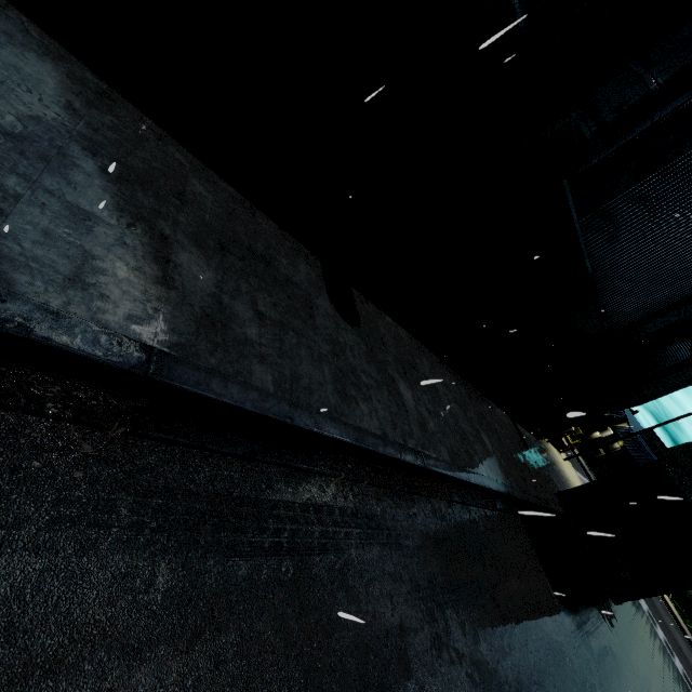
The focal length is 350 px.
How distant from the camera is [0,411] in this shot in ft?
7.49

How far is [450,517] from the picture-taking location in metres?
6.70

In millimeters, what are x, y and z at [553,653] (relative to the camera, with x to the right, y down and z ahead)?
(4269, 6342, 7133)

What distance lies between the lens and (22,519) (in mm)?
2100

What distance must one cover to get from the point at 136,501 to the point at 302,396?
2.21 meters

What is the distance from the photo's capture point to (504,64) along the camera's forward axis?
18.7 ft

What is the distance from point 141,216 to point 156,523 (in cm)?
321

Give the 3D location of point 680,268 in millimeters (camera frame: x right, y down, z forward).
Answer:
(10458, -2416, 10812)

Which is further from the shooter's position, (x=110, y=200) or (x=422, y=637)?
(x=422, y=637)

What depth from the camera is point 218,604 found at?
2.71m

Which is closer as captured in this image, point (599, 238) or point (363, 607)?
point (363, 607)

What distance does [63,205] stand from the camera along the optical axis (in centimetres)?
317

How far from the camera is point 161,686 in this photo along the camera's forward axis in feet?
7.22

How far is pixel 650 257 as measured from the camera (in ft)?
33.3

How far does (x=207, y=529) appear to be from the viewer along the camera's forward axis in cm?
294

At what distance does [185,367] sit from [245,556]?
180cm

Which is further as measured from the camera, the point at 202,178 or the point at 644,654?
the point at 644,654

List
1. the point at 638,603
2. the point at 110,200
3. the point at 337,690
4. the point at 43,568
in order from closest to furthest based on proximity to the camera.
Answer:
the point at 43,568 → the point at 337,690 → the point at 110,200 → the point at 638,603

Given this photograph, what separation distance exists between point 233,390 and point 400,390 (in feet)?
14.7

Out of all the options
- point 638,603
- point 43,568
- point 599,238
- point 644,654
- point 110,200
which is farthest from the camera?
point 638,603

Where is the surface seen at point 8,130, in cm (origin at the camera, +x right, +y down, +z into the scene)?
(-306, -195, 313)

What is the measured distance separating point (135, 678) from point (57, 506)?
116cm

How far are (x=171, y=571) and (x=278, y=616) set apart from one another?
1089 mm
